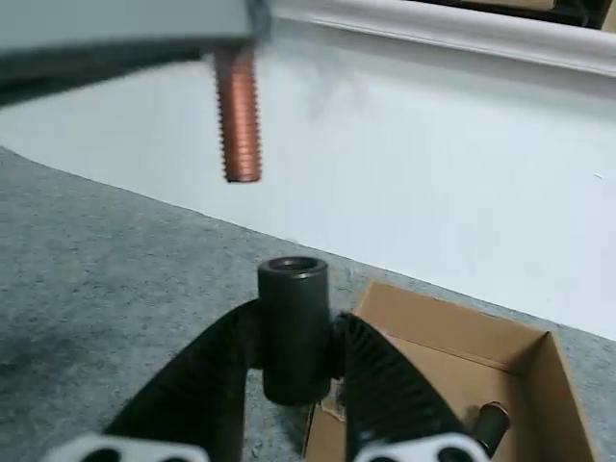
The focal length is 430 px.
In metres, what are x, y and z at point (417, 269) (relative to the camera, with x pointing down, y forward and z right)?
(0.046, 0.531, 0.117)

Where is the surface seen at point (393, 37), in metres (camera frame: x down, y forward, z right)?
(-0.199, 0.447, 0.074)

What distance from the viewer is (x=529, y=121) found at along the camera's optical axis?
44.6 centimetres

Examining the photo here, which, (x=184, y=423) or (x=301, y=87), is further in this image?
(x=301, y=87)

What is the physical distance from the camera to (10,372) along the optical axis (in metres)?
0.274

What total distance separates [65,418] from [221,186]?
357 mm

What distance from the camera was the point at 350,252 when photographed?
1.790 feet

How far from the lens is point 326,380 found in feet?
0.403

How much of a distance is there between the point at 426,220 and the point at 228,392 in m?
0.446

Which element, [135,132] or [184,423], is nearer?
[184,423]

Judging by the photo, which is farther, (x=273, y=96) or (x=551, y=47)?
(x=273, y=96)

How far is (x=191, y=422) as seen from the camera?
8.1cm

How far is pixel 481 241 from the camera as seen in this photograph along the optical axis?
1.636ft

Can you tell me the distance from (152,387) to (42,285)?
0.334 m

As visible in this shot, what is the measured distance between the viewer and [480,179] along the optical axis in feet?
1.571

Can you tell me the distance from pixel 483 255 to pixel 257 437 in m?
0.341

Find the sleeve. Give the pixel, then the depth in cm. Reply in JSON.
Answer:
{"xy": [294, 328], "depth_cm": 11.6}

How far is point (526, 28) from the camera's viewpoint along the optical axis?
39.1 cm
